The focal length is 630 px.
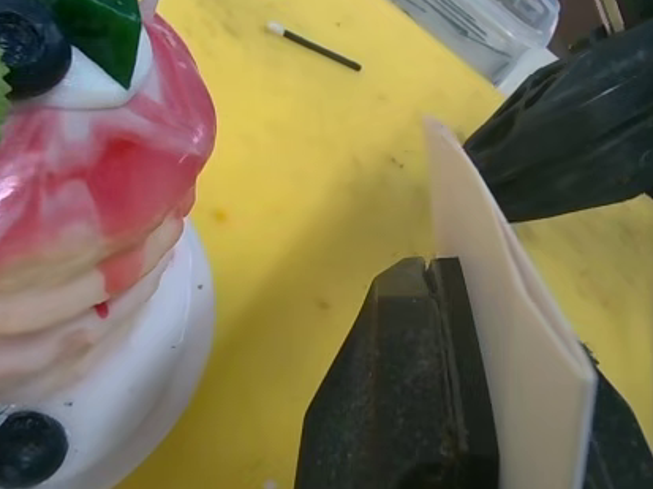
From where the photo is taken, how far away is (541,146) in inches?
4.26

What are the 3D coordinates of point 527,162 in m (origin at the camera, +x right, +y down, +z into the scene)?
(0.037, -0.015, 0.112)

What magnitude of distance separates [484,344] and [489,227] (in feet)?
0.04

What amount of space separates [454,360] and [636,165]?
0.07 m

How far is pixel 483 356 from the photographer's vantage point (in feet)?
0.20

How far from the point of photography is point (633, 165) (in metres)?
0.11

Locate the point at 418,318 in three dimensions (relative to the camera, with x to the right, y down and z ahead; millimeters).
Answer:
(9, 8, 63)

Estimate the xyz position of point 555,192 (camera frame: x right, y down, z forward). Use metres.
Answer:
(0.044, -0.010, 0.117)

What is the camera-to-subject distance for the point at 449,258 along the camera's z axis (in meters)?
0.07

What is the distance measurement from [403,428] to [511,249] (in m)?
0.02

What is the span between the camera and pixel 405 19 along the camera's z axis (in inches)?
11.94

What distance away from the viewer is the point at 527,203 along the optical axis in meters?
0.12

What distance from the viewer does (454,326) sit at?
0.206ft

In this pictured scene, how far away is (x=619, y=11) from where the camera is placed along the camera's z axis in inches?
5.15

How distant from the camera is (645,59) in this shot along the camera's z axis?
0.360 feet

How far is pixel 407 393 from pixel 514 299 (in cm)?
1.3

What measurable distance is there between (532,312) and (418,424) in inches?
0.55

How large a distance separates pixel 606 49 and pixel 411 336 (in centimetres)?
8.1
